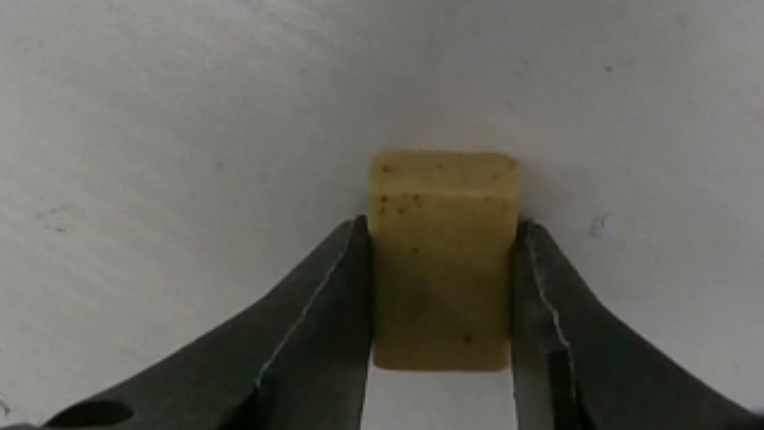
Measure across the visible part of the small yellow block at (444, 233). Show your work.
Real size ≈ 3.4 cm
Endpoints: (444, 154), (444, 369)
Size in the image = 369 - 154 = 215 px
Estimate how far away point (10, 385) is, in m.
0.166
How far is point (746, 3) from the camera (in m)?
0.130
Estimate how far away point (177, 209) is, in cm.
14.8
